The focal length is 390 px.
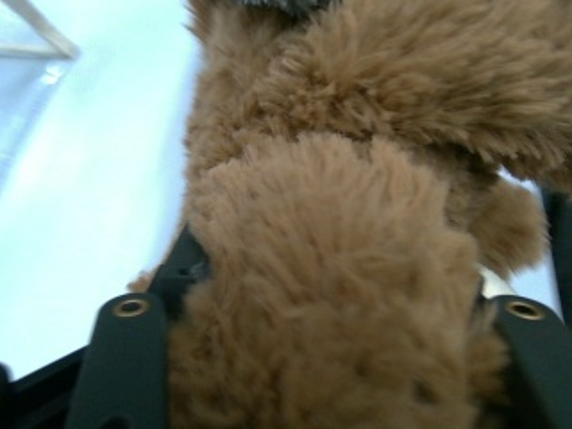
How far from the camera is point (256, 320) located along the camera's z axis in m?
0.07

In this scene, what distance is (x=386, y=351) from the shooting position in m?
0.06

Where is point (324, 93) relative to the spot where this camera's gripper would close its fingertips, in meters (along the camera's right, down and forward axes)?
(0.005, -0.037, -0.019)

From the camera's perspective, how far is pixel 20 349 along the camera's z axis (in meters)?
0.18

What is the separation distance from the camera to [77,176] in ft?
0.72

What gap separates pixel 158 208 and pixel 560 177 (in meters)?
0.18

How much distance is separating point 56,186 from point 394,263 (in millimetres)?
214

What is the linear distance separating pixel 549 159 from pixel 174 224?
6.60 inches

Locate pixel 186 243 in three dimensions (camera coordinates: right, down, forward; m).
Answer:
(-0.023, 0.007, 0.088)

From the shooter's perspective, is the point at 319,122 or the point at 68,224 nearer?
the point at 319,122

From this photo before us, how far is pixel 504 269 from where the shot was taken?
0.413 ft

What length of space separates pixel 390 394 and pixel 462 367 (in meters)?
0.01

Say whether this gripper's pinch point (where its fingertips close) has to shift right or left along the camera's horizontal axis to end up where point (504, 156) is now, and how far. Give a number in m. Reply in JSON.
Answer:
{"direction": "right", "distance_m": 0.048}

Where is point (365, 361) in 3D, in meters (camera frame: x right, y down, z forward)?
(0.013, 0.024, 0.063)

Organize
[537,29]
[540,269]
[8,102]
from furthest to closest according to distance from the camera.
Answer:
[8,102], [540,269], [537,29]

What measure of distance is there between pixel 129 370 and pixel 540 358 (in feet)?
0.20

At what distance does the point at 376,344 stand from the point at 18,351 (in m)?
0.19

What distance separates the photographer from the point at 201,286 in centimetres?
7.6

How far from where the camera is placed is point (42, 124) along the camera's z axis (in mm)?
238

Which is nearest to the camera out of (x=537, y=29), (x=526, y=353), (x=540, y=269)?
(x=526, y=353)

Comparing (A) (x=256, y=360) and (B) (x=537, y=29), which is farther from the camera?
(B) (x=537, y=29)

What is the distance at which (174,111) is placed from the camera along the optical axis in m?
0.24

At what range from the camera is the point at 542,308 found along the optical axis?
0.242ft

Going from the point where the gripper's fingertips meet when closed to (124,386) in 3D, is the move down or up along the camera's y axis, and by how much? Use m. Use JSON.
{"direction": "down", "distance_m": 0.017}

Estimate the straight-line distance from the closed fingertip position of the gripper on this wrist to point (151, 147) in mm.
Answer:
150

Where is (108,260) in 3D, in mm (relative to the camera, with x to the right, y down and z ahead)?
(-93, 24, 199)
